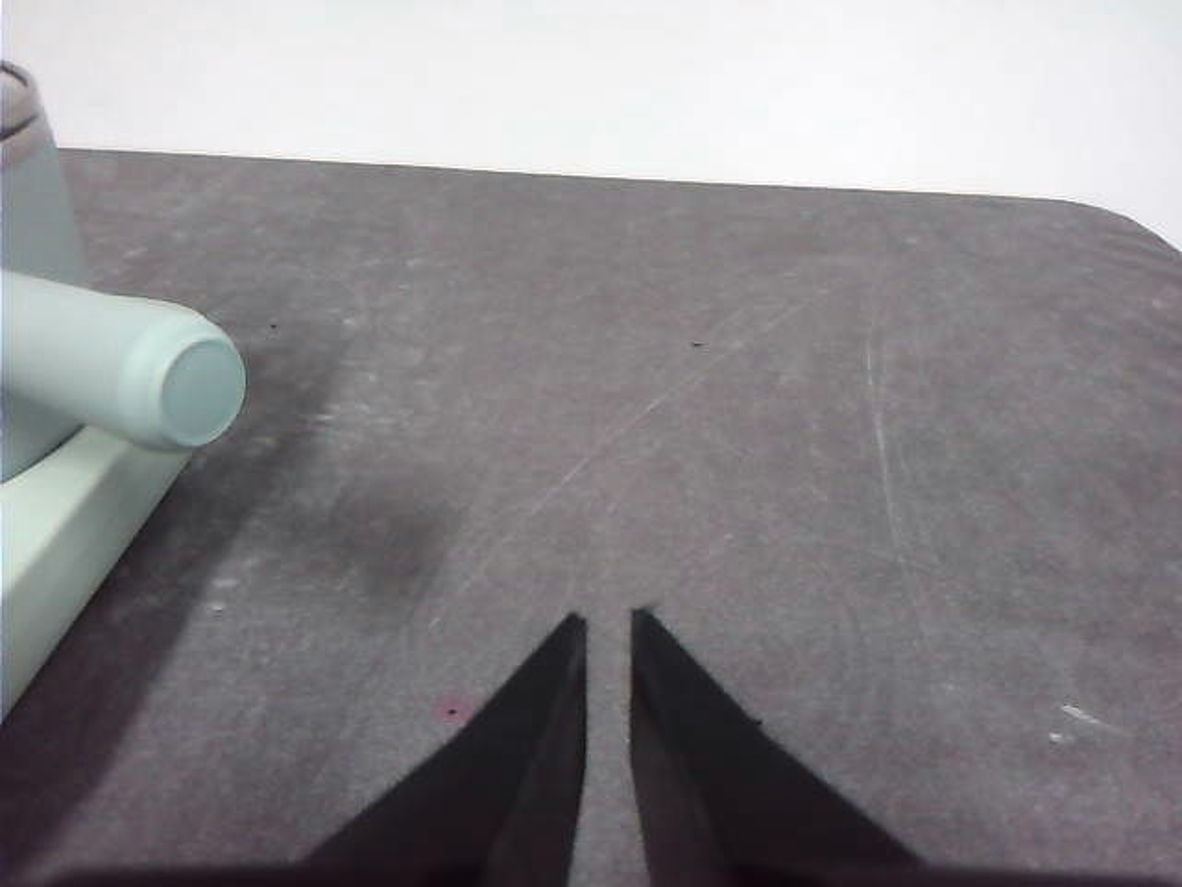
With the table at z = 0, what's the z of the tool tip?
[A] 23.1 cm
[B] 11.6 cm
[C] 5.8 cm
B
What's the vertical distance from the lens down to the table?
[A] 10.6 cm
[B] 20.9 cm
B
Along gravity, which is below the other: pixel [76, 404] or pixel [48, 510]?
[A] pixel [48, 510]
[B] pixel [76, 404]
A
